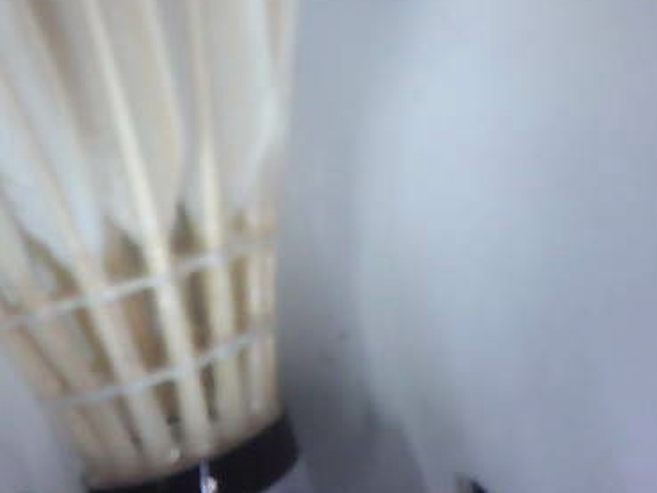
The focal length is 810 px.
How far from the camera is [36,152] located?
80 millimetres

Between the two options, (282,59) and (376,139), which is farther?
(376,139)

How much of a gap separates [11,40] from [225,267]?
33mm

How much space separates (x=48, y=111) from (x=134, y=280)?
0.02 metres

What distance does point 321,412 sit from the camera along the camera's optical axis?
0.391ft

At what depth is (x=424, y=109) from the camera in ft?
0.41

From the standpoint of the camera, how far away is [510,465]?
0.383 ft

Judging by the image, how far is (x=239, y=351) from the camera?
0.315ft

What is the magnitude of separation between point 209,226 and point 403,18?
58mm

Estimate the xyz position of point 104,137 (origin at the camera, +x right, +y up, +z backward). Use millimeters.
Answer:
(-23, 11, -82)

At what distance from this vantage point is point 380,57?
128mm

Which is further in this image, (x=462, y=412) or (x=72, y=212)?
(x=462, y=412)

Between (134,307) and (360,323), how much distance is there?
0.04 meters

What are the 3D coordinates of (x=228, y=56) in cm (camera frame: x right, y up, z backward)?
(-1.1, 2.1, -8.6)

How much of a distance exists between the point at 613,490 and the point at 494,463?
0.054 feet

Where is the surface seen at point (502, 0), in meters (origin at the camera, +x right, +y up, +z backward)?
(0.028, 0.040, -0.128)

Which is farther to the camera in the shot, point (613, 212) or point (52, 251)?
point (613, 212)

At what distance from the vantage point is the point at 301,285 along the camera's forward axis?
0.12 m

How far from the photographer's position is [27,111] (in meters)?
0.08

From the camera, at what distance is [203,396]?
94 millimetres

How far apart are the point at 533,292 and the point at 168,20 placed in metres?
0.07
